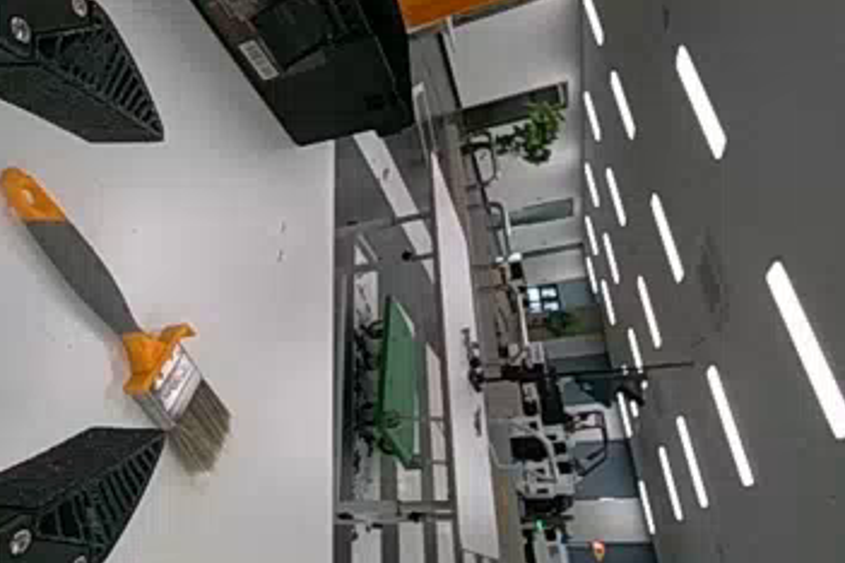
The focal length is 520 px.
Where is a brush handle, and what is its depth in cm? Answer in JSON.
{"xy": [58, 239], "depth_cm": 28.6}
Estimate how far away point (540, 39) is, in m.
8.566
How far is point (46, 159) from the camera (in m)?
0.305
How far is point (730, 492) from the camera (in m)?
5.909
